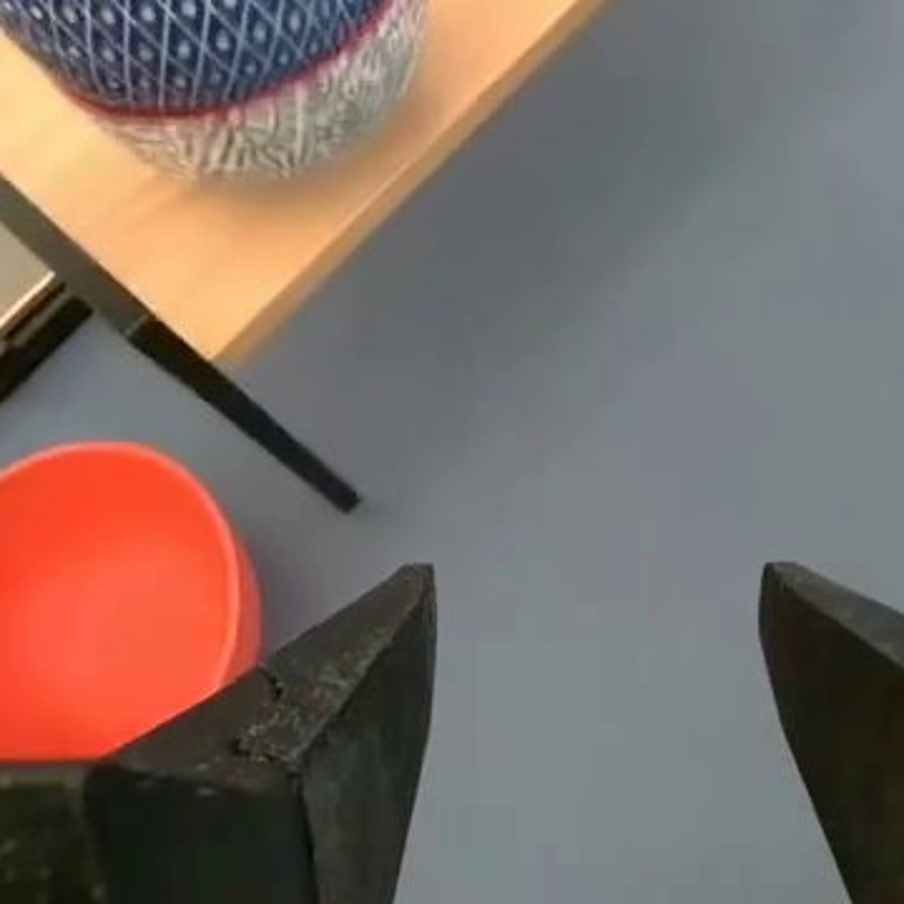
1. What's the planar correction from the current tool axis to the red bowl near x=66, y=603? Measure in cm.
22.6 to the left and 13.8 down
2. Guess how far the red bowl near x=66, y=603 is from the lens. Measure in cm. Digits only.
38.0
